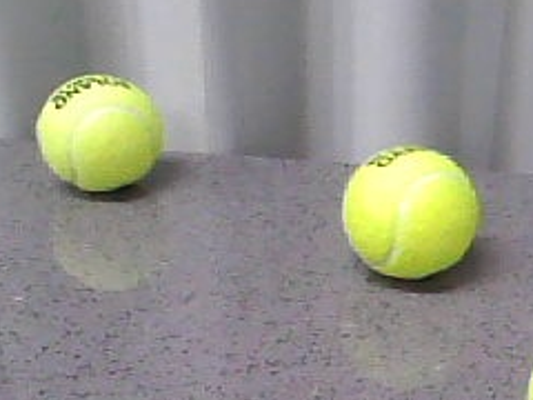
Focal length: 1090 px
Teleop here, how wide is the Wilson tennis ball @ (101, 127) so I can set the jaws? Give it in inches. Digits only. 2.6
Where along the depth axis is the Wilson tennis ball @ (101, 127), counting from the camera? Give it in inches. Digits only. 23.7
